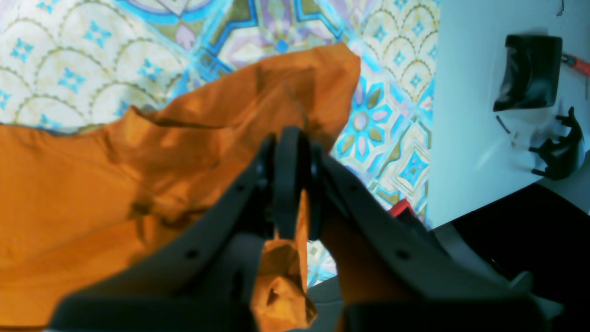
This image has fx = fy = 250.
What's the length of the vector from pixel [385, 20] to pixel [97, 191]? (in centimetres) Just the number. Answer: 23.6
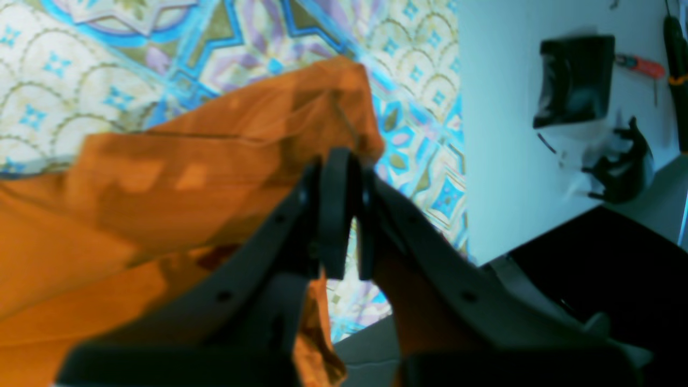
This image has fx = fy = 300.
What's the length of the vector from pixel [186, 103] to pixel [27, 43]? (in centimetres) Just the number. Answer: 6.8
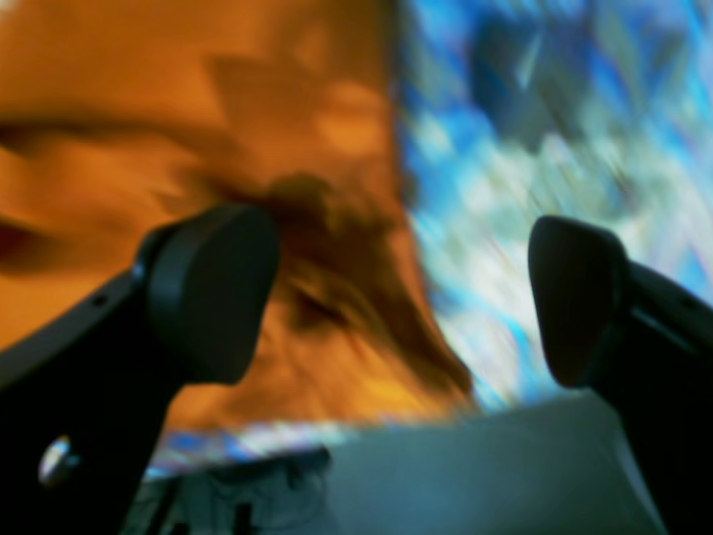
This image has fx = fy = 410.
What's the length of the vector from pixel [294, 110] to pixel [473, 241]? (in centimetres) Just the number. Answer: 8.8
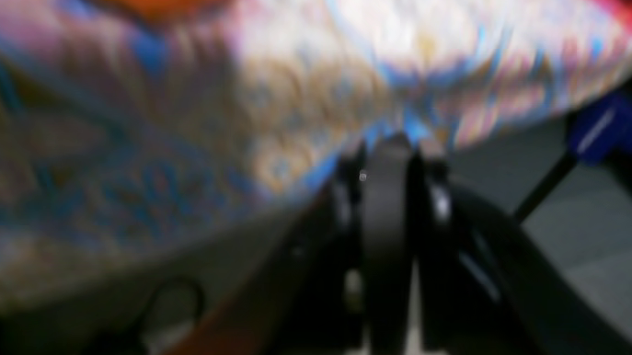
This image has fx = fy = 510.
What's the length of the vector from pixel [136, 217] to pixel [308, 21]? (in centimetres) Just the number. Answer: 12.0
